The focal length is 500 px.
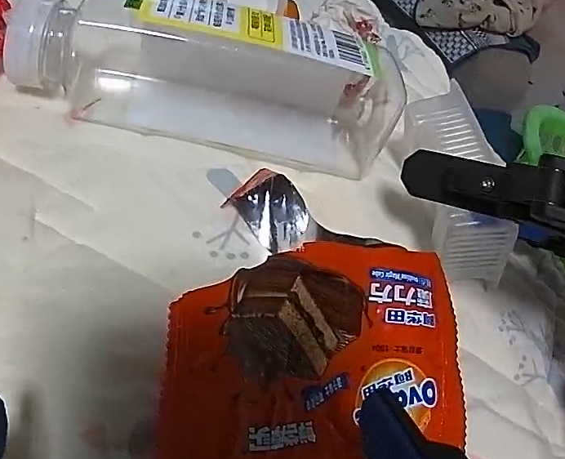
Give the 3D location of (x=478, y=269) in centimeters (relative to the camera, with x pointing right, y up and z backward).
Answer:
(8.8, -1.6, -21.3)

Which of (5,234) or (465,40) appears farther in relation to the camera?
(465,40)

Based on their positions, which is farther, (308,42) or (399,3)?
(399,3)

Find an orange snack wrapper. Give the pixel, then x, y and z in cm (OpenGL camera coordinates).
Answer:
(311, 383), at (0.9, -4.4, -14.1)

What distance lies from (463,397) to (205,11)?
0.175 meters

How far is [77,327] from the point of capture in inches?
5.69

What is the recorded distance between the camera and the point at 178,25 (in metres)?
0.173

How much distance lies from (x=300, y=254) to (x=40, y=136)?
117 millimetres

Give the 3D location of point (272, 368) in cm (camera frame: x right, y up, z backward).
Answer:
(-0.2, -3.8, -13.5)

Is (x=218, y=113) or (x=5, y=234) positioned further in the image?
(x=218, y=113)

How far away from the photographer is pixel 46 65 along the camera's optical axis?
18.0cm

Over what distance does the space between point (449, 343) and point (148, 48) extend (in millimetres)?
155

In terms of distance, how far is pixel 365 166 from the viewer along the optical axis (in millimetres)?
243

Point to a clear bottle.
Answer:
(213,81)

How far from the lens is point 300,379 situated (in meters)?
0.139

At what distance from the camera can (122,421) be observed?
13.3 cm

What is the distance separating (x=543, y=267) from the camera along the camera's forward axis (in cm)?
26.0

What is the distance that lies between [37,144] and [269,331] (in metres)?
0.121

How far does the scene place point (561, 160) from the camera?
5.46 inches
